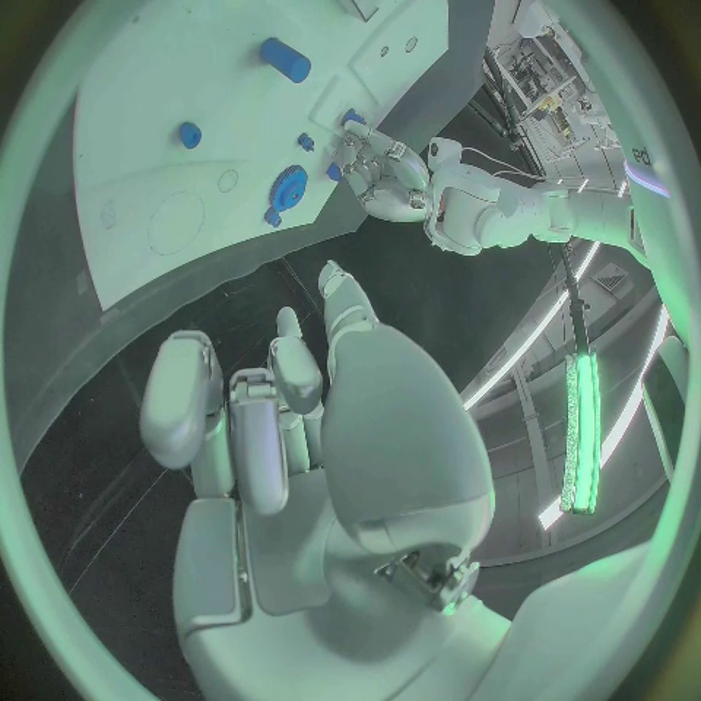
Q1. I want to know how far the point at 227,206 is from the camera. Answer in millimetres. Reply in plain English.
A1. Looks like 181 millimeters.

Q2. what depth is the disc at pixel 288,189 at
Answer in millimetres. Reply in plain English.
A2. It's about 227 millimeters away.

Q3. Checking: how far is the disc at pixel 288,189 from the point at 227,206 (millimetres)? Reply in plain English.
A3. Approximately 87 millimeters.

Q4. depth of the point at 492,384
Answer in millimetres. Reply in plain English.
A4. About 1846 millimeters.

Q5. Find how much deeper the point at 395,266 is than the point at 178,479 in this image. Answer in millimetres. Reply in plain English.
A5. About 495 millimeters.

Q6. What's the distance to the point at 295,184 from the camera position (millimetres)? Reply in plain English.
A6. 230 millimeters or so.

